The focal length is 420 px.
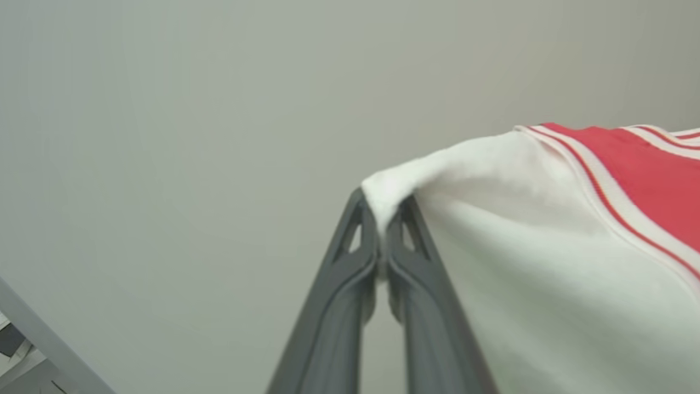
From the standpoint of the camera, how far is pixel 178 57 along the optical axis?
14.22 inches

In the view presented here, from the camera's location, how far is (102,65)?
1.175 ft

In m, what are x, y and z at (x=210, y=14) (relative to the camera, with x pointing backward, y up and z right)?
(-0.354, 0.159, -0.122)

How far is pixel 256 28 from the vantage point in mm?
361

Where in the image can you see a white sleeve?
[567,321]

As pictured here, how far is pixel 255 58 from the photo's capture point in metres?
0.368

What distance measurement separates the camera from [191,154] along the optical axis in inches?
15.45

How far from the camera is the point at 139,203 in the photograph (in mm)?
400

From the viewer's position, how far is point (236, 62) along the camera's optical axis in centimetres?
36.7

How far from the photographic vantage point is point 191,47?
36.0cm

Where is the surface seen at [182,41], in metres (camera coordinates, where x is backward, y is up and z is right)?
(-0.358, 0.137, -0.147)
